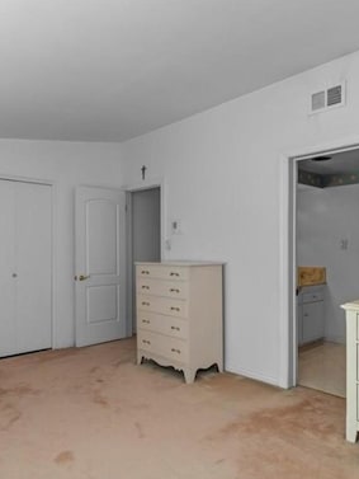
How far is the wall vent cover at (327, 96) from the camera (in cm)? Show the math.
Edges: (310, 102), (345, 93)
Actual span ≈ 27.0 cm
Span in pixels = sqrt((345 - 310)^2 + (102 - 93)^2) = 36 px
Focal length ≈ 390 px
Depth = focal length * actual span / span in pixels = 390 * 27.0 / 36 = 292.5 cm
